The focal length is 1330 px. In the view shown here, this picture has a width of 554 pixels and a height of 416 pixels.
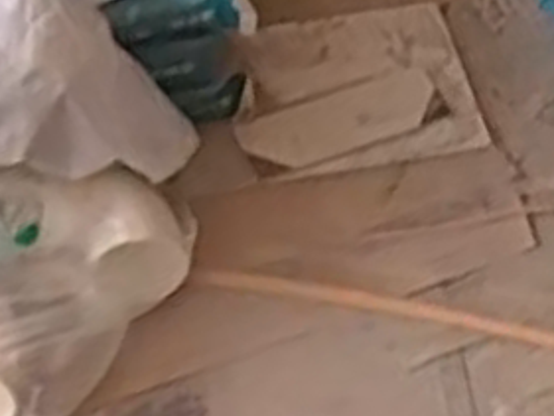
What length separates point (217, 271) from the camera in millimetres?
1703

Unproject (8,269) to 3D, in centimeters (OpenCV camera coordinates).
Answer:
(-30.4, 6.8, 155.7)

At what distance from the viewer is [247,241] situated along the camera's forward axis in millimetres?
1722

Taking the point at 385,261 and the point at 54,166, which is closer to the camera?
the point at 54,166

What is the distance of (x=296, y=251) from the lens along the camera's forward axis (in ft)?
5.664

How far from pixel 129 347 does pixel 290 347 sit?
0.196 m

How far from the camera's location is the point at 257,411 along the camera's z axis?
1.621 m

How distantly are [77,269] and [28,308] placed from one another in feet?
0.237

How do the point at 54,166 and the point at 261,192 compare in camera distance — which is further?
the point at 261,192

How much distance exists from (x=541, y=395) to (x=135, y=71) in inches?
24.59

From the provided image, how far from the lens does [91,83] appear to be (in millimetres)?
1548

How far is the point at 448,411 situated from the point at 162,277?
377mm

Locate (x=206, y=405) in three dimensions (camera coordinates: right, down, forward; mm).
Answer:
(-83, 234, 1626)

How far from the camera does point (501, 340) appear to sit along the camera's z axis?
1663mm

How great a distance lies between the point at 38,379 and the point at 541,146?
74.5 cm

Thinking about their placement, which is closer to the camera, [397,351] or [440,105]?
[397,351]

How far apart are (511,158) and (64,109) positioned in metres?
0.639

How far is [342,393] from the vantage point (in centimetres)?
162.8

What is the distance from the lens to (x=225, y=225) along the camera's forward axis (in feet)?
5.669

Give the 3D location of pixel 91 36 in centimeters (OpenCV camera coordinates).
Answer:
(-21.7, -20.1, 157.1)

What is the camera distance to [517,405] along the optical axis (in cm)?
160.7
